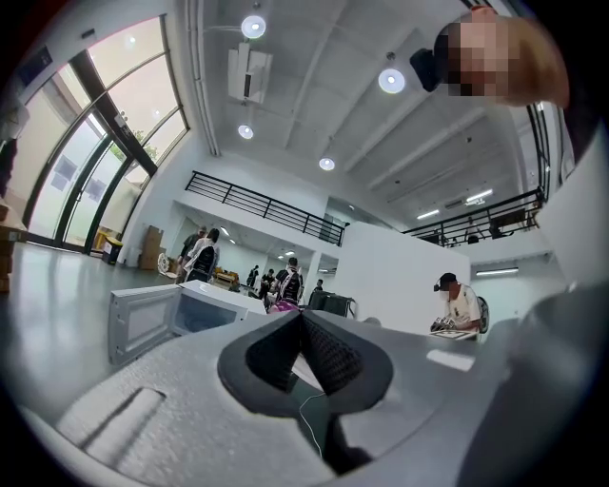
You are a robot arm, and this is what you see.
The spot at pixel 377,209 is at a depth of 581.1cm.
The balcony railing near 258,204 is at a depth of 464.8cm.
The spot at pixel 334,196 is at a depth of 542.1cm.
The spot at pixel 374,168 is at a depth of 481.5cm.
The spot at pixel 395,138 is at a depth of 344.6cm.
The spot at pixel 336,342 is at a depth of 6.8cm.
